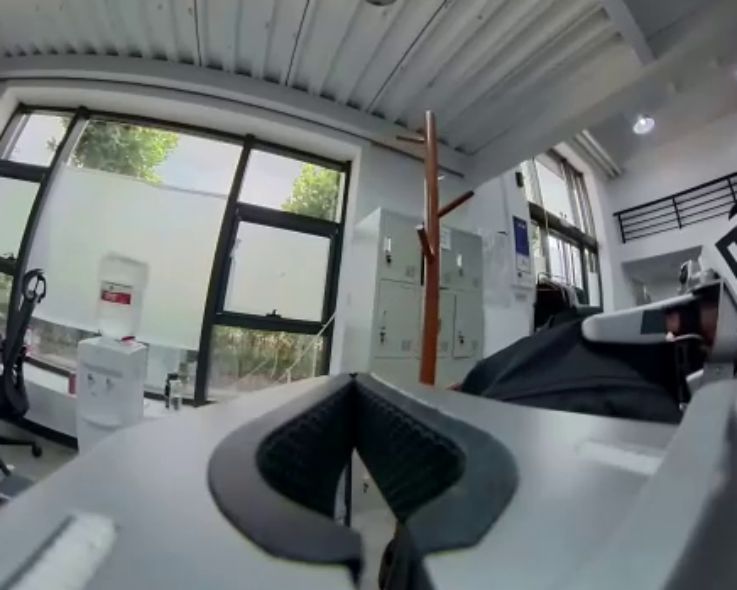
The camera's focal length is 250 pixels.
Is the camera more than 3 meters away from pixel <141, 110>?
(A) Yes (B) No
B
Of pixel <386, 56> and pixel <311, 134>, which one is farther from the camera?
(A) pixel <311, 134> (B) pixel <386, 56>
A
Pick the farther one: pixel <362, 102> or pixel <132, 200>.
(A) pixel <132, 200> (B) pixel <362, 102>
B
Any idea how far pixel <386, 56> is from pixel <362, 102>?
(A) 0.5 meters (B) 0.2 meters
A
